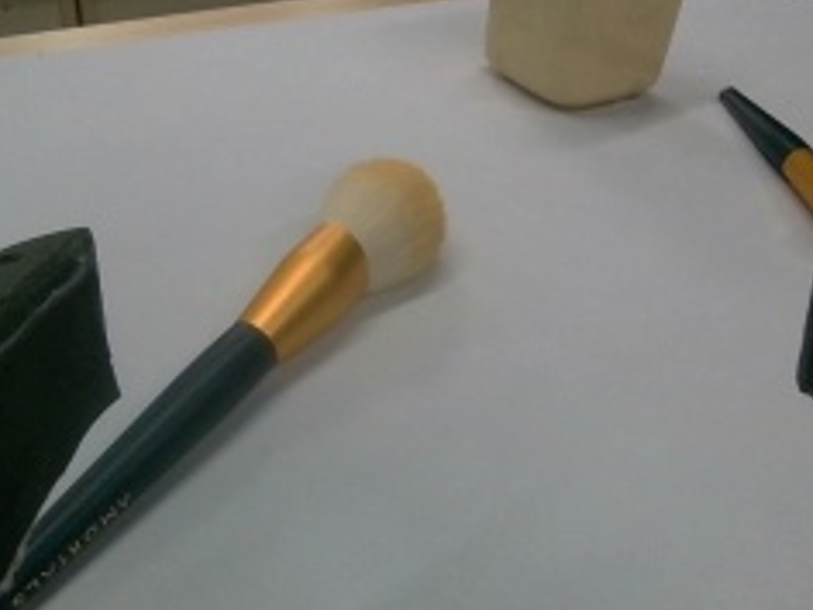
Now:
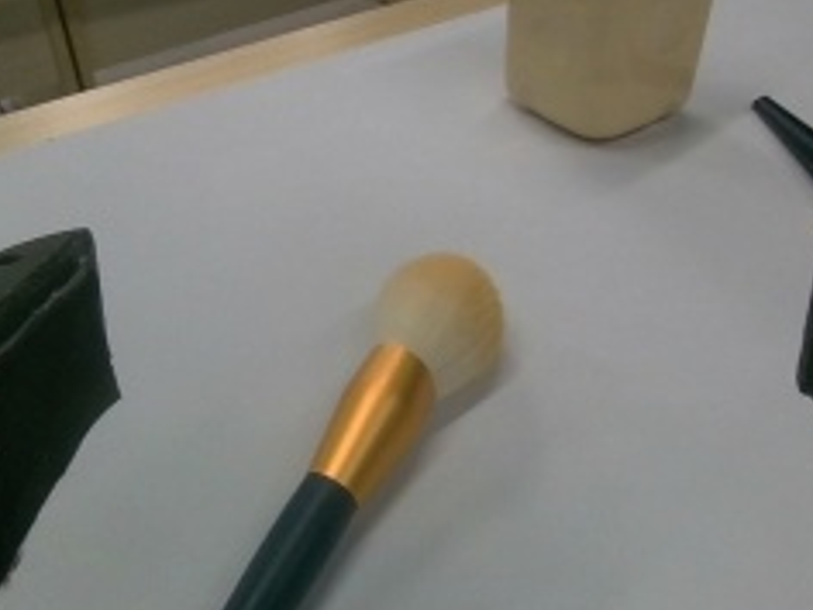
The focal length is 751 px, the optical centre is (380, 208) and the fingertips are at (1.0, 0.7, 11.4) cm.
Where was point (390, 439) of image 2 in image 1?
[319, 306]
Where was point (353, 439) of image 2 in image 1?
[283, 298]
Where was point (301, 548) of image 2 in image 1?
[218, 380]
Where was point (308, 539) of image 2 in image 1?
[225, 374]
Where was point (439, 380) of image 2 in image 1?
[373, 266]
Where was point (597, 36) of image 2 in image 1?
[572, 0]
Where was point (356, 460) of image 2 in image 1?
[283, 316]
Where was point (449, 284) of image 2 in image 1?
[394, 180]
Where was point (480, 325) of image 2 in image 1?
[419, 223]
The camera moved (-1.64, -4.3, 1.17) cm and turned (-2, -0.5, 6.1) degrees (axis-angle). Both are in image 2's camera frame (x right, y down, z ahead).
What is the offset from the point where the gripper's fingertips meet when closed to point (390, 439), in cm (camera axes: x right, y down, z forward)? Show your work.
Same point in image 1: (319, 306)
Lens distortion: small
Without the rotation = (319, 306) rotated by (2, 0.5, -6.1) degrees = (335, 285)
Shift in y = 285 - 439 = -154 px
Pixels from centre = 285 - 208 = 77 px
Depth = (focal length * move down - pixels from centre * move ahead) / shift = (751 * (-4.3) - 77 * 1.17) / (-154) = (-3229.3 - 90.09) / (-154) = -3319.39 / (-154) = 21.6 cm
Right of the camera = (x - centre x) * depth / focal length = (390 - 380) * 21.6 / 751 = 0.3 cm
Down from the camera = (y - centre y) * depth / focal length = (439 - 208) * 21.6 / 751 = 6.6 cm
Offset = (right, down, depth) - fingertips = (0.3, 6.6, 21.6) - (1.0, 0.7, 11.4) = (-0.7, 5.9, 10.2) cm
Between the fingers? no
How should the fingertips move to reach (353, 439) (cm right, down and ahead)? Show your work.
Same point in image 1: (283, 298)
Lens distortion: small
Without the rotation = (283, 298) rotated by (2, 0.5, -6.1) degrees = (299, 281)
Shift in y = 281 - 439 = -158 px
Pixels from centre = 281 - 208 = 73 px
Depth = (focal length * move down - pixels from centre * move ahead) / shift = (751 * (-4.3) - 73 * 1.17) / (-158) = (-3229.3 - 85.41) / (-158) = -3314.71 / (-158) = 21.0 cm
Right of the camera = (x - centre x) * depth / focal length = (353 - 380) * 21.0 / 751 = -0.8 cm
Down from the camera = (y - centre y) * depth / focal length = (439 - 208) * 21.0 / 751 = 6.5 cm
Offset = (right, down, depth) - fingertips = (-0.8, 6.5, 21.0) - (1.0, 0.7, 11.4) = (-1.8, 5.8, 9.6) cm
Between the fingers? no
